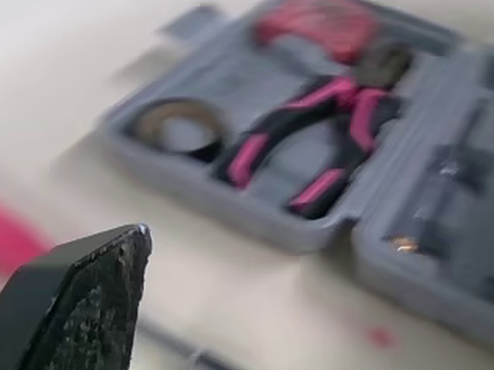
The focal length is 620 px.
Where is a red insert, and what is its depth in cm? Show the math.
Position in the image: (329, 21)
Endpoints: (266, 12), (372, 37)
Size in pixels = sqrt((372 - 266)^2 + (37 - 12)^2) = 109 px
Actual size: about 6.2 cm
Distance = focal length * actual size / size in pixels = 620 * 6.2 / 109 = 35.3 cm
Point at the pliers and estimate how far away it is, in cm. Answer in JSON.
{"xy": [357, 99], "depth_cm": 29.8}
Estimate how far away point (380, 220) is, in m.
0.24
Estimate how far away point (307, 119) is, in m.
0.29
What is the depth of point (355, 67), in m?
0.32
